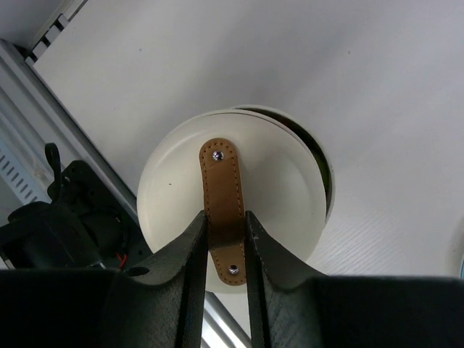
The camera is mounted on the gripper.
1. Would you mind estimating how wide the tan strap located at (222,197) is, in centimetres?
1.9
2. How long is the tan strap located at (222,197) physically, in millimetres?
79
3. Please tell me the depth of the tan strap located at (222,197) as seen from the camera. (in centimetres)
14.2
